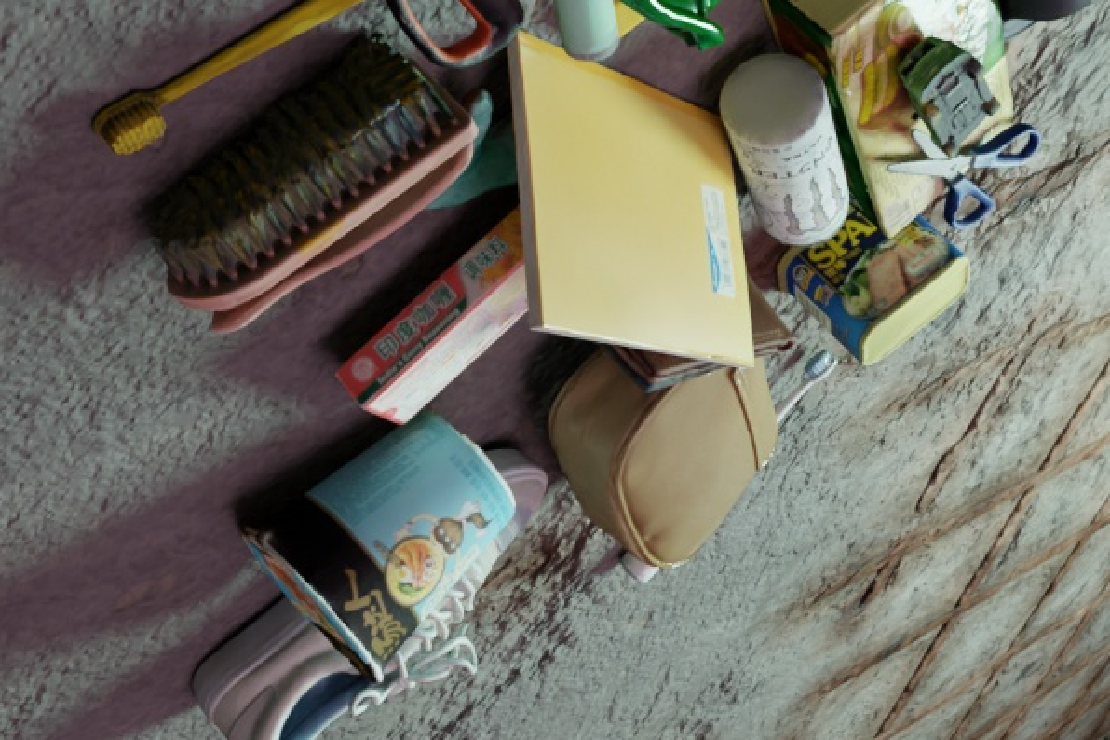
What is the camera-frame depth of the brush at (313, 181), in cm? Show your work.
Opposite edges: (171, 293), (443, 84)
Real size parallel to the image plane: about 14.8 cm
Size in the image = sqrt((443 - 171)^2 + (293 - 84)^2) = 343 px
Focal length: about 1710 px
Depth = focal length * real size / size in the image = 1710 * 14.8 / 343 = 73.8 cm
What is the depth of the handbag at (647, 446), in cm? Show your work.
Opposite edges: (547, 434), (778, 434)
Real size parallel to the image plane: about 14.4 cm
Size in the image = 778 - 547 = 231 px
Depth = focal length * real size / size in the image = 1710 * 14.4 / 231 = 106.6 cm
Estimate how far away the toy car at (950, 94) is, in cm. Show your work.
Opposite edges: (912, 47), (974, 138)
Real size parallel to the image plane: about 6.1 cm
Size in the image = sqrt((974 - 912)^2 + (138 - 47)^2) = 110 px
Depth = focal length * real size / size in the image = 1710 * 6.1 / 110 = 94.8 cm
